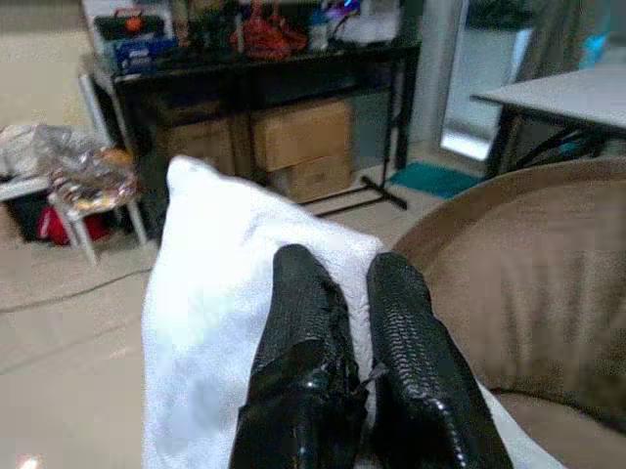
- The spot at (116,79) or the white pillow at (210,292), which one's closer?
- The white pillow at (210,292), by the look of it.
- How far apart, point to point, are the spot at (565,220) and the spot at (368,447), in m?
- Looks like 0.590 meters.
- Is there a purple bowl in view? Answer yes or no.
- no
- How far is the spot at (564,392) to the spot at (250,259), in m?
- About 0.685 meters.
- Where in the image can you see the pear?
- I can't tell, because I don't see any pear.
